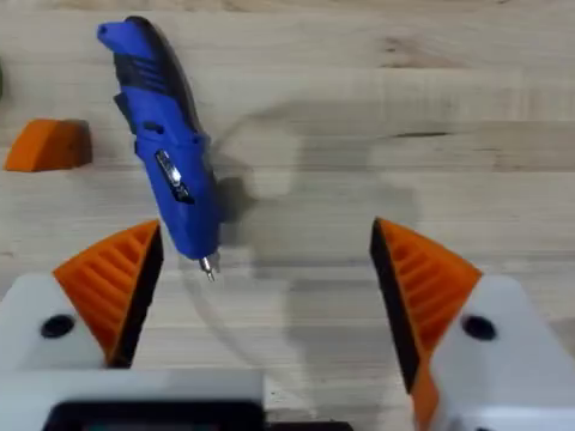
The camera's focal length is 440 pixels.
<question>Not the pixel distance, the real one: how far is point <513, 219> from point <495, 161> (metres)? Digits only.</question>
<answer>0.058</answer>
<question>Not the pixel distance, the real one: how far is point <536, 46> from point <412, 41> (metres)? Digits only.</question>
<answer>0.111</answer>
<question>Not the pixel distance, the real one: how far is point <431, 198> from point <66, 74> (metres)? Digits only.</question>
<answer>0.342</answer>
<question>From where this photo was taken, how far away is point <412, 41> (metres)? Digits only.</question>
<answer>0.389</answer>
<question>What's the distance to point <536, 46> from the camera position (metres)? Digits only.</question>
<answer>0.401</answer>
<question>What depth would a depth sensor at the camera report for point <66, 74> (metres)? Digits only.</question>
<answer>0.363</answer>
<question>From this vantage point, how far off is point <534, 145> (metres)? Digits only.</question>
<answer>0.414</answer>
